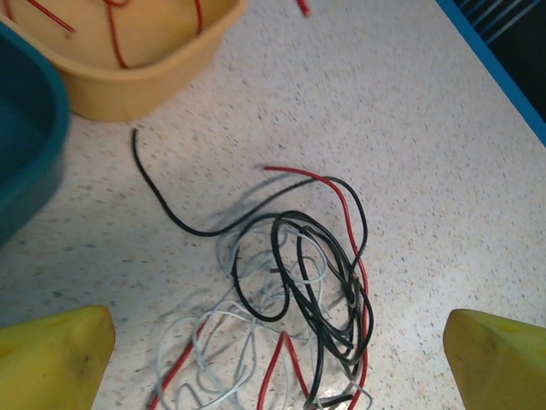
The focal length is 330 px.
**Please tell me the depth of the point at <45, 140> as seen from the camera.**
20.1 cm

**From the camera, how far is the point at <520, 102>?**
49.4 cm

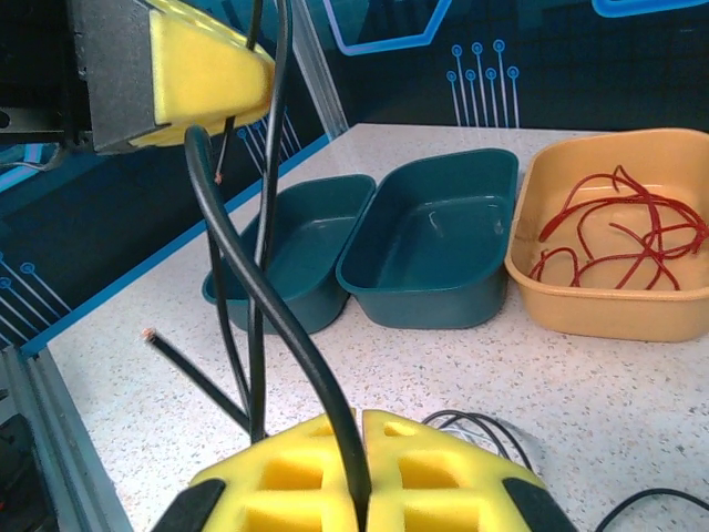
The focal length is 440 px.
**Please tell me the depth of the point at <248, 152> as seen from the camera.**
86.5 cm

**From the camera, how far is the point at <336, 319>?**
47.2 cm

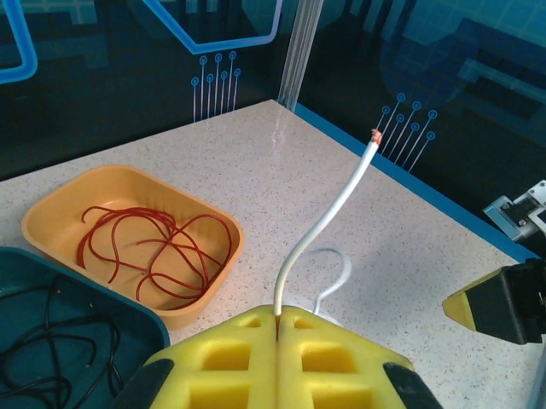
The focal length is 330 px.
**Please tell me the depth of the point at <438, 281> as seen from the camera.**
51.6 cm

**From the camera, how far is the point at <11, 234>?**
43.4 cm

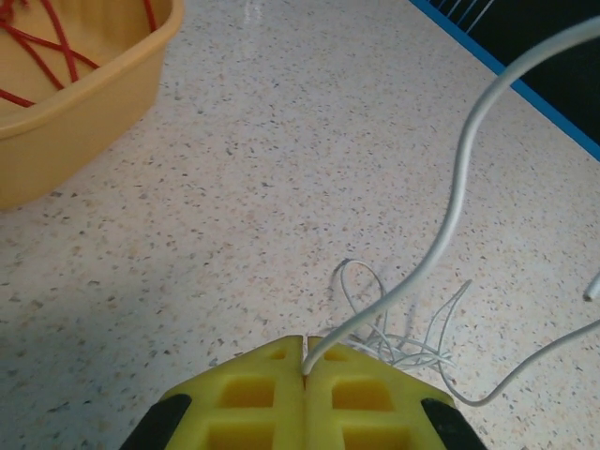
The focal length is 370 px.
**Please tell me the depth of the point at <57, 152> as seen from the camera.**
15.2 cm

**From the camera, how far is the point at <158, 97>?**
23.6 cm

